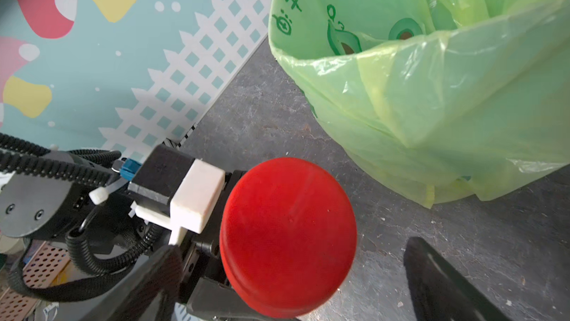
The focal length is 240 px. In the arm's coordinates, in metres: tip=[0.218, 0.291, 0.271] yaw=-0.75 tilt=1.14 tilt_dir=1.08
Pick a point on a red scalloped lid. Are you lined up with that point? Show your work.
Red scalloped lid: pixel (288, 235)
Spot straight below the gripper: (394, 292)
Error right in the picture ≈ -0.002 m
Error up in the picture ≈ 0.011 m
Picture right, in the arm's axes = (cos(yaw), sin(yaw)) = (cos(-0.75), sin(-0.75)) = (0.732, -0.682)
Picture up, in the arm's axes = (-sin(yaw), cos(yaw)) = (0.682, 0.732)
Move = error right × picture right + error up × picture up = -0.002 × (0.732, -0.682) + 0.011 × (0.682, 0.732) = (0.006, 0.009) m
Goal = tip + move = (0.218, 0.291) + (0.006, 0.009) = (0.224, 0.300) m
Distance to move = √(0.006² + 0.009²) = 0.011 m
Lined up (within 0.02 m)? 0.011 < 0.02, so yes
